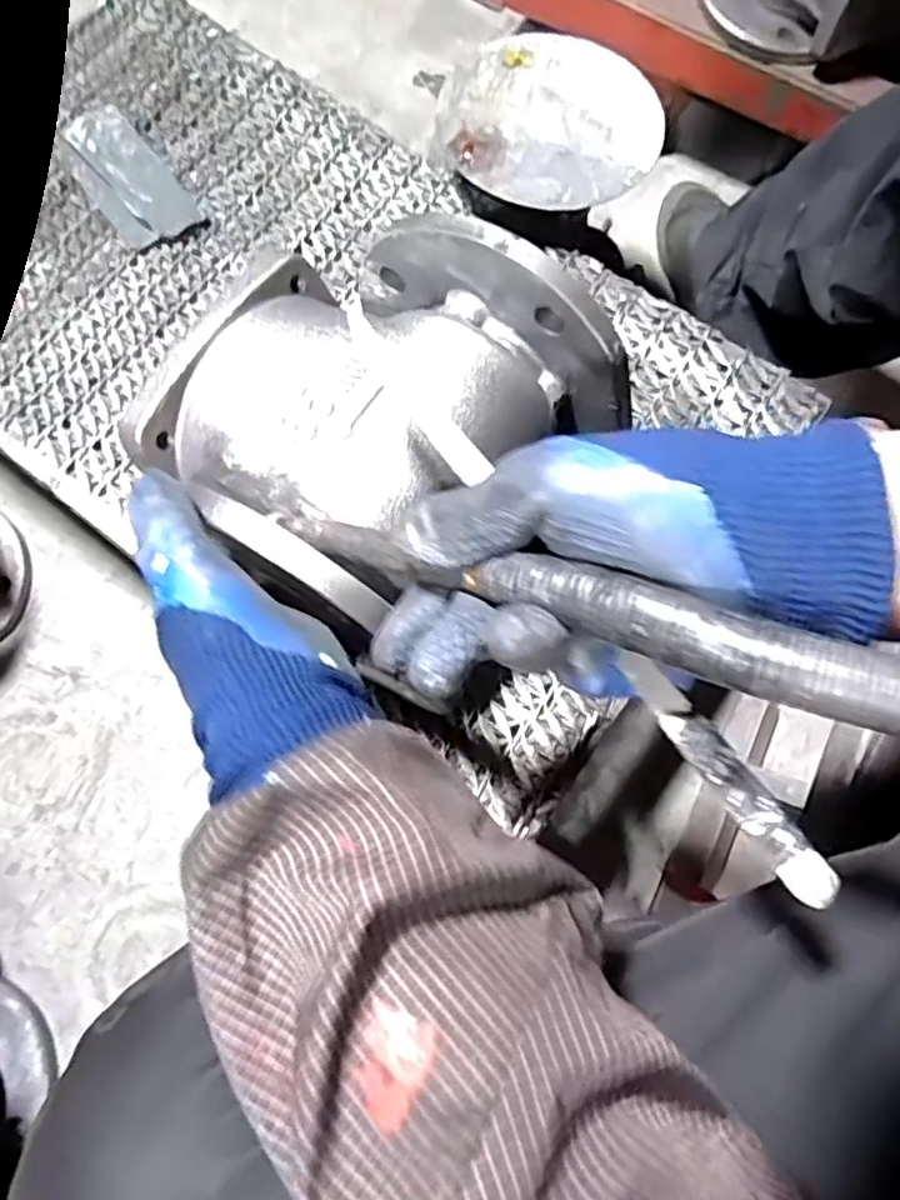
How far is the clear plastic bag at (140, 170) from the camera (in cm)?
56.7
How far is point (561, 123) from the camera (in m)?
0.539
